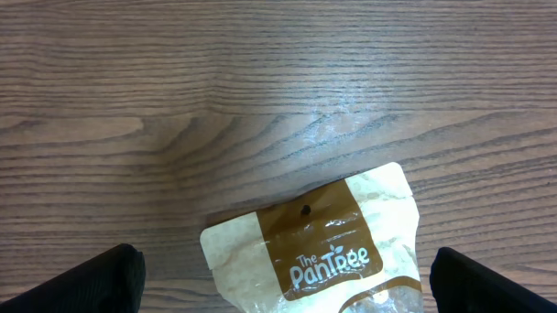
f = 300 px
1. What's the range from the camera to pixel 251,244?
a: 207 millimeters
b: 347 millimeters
a
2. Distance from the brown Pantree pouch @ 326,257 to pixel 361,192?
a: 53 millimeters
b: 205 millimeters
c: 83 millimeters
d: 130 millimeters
a
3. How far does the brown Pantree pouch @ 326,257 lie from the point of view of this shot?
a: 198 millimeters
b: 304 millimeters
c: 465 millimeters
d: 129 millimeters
a
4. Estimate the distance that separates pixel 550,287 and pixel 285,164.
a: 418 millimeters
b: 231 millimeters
b
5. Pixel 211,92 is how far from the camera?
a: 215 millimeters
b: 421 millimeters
a
